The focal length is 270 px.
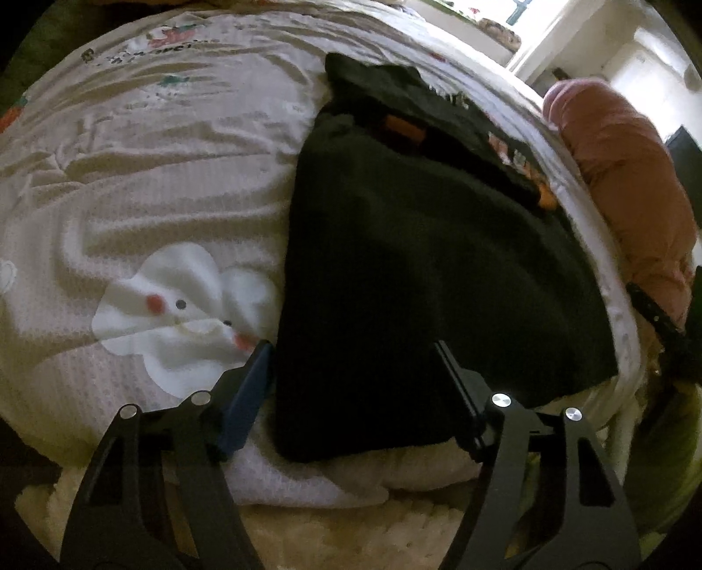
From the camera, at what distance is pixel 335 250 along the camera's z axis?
0.432 ft

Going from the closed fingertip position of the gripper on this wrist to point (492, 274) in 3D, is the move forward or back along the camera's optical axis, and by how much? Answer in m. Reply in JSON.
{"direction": "forward", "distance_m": 0.051}

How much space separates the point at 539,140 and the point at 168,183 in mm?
779

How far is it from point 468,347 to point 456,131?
0.796ft

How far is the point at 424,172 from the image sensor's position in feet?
0.664

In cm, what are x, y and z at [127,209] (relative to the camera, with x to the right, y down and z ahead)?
(-12.6, -4.0, 11.1)

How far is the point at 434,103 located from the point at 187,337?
0.380m

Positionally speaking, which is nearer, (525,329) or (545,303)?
(525,329)

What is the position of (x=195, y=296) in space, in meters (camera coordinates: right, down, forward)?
(-0.071, 0.007, 0.110)

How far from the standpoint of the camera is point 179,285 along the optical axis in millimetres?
108

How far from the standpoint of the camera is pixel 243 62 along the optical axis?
228mm

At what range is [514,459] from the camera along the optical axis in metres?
0.046

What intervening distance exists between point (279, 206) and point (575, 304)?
0.314 m

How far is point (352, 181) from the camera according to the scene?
0.156m

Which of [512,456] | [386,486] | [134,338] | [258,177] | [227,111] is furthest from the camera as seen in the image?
[227,111]

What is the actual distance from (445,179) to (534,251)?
11.8 centimetres

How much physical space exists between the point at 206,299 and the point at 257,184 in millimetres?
80

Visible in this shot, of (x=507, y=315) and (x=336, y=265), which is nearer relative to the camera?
(x=336, y=265)

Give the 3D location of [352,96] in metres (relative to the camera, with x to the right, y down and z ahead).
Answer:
(0.002, -0.177, 0.218)

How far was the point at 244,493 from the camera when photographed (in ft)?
0.264

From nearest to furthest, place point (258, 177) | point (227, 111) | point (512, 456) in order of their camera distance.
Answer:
point (512, 456) → point (258, 177) → point (227, 111)

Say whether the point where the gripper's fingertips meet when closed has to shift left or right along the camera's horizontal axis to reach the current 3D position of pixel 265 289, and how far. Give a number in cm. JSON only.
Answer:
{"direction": "left", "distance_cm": 4.1}

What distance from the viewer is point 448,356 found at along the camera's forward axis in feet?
0.315

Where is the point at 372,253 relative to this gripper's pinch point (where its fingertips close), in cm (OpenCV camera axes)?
(1.1, -4.8, 0.4)

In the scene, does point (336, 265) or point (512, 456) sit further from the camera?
point (336, 265)

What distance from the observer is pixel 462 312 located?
0.156m

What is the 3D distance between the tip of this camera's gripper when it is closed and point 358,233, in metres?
0.060
